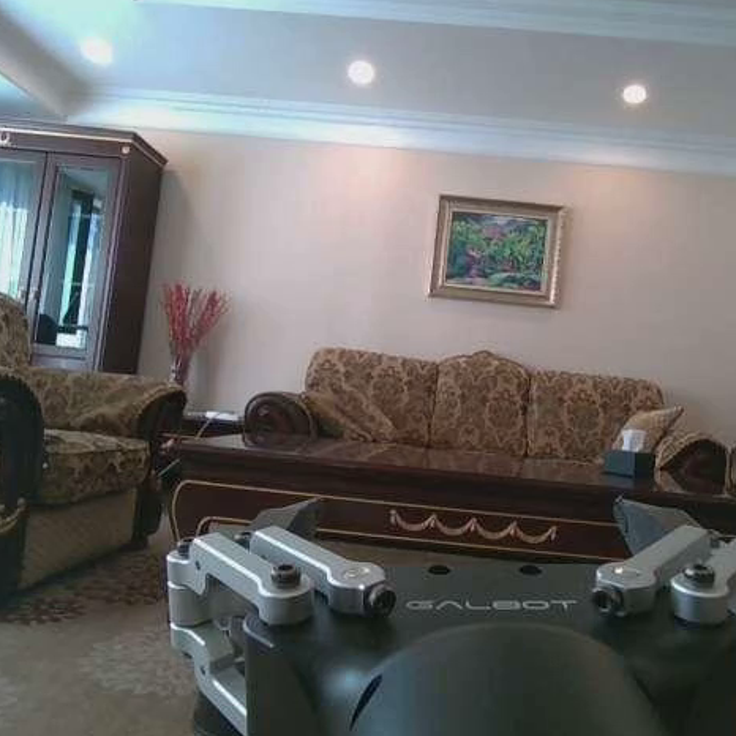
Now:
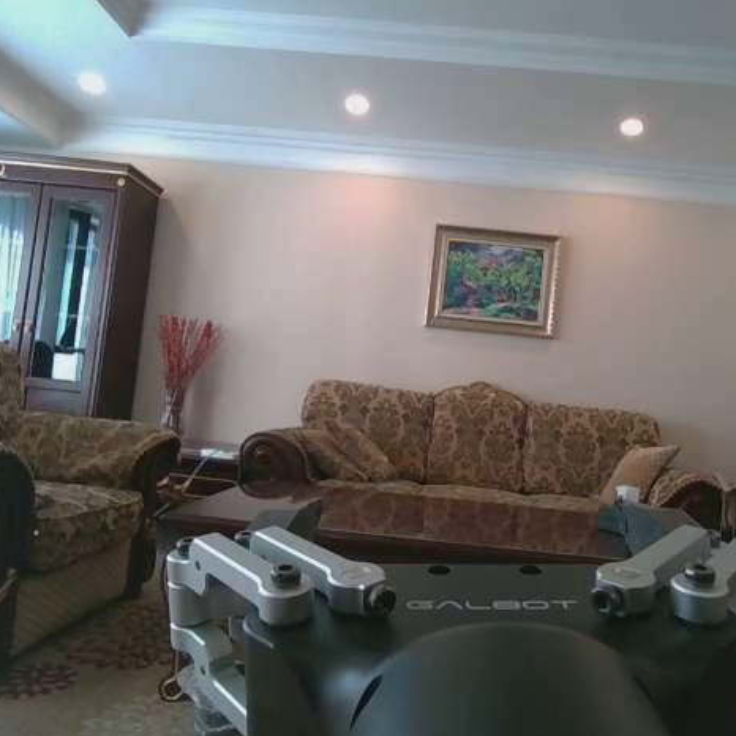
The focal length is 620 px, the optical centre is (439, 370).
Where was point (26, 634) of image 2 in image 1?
[35, 567]
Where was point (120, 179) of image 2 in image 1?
[125, 147]
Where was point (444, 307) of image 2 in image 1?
[447, 277]
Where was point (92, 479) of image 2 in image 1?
[98, 427]
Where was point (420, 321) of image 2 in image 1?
[424, 291]
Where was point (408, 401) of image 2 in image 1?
[411, 369]
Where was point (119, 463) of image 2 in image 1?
[125, 412]
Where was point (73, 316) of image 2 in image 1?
[77, 284]
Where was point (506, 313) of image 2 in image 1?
[509, 283]
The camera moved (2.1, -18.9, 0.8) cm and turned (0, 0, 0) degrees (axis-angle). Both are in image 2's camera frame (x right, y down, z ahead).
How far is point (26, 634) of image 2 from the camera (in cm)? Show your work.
In image 1: (35, 567)
Lens distortion: small
Without the rotation = (35, 567) rotated by (0, 0, 0) degrees = (35, 567)
Shift in y = 567 - 634 = -67 px
Pixels from centre = 567 - 370 = 197 px
Depth = (focal length * move down - pixels from centre * move ahead) / shift = (620 * (-18.9) - 197 * 0.8) / (-67) = (-11718 - 157.6) / (-67) = -11875.6 / (-67) = 177.2 cm
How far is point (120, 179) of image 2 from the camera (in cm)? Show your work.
In image 1: (125, 147)
Lens distortion: small
Without the rotation = (125, 147) rotated by (0, 0, 0) degrees = (125, 147)
Shift in y = 147 - 179 = -32 px
Pixels from centre = 147 - 370 = -223 px
Depth = (focal length * move down - pixels from centre * move ahead) / shift = (620 * (-18.9) - (-223) * 0.8) / (-32) = (-11718 - (-178.4)) / (-32) = -11539.6 / (-32) = 360.6 cm
